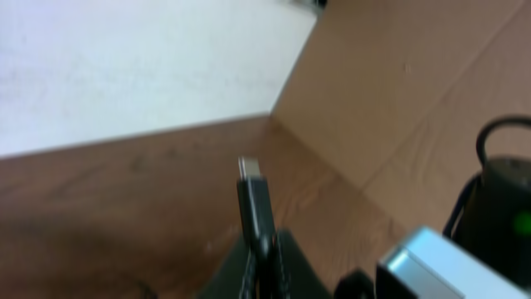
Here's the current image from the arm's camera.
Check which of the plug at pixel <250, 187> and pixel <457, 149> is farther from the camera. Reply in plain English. I think pixel <457, 149>.
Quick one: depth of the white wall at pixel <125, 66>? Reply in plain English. 48.1 centimeters.
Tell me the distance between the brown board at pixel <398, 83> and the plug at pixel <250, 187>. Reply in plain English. Roughly 74.2 centimeters.
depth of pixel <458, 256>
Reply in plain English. The depth is 9.0 centimeters.
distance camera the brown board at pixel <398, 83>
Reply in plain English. Roughly 70.8 centimeters.
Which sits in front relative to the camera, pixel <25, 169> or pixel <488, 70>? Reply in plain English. Pixel <25, 169>, it seems.
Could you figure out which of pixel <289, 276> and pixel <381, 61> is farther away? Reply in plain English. Pixel <381, 61> is the more distant one.
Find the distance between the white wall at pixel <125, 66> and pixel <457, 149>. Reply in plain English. Approximately 75.3 centimeters.
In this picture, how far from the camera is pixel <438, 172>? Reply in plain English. Depth: 68.5 centimeters.
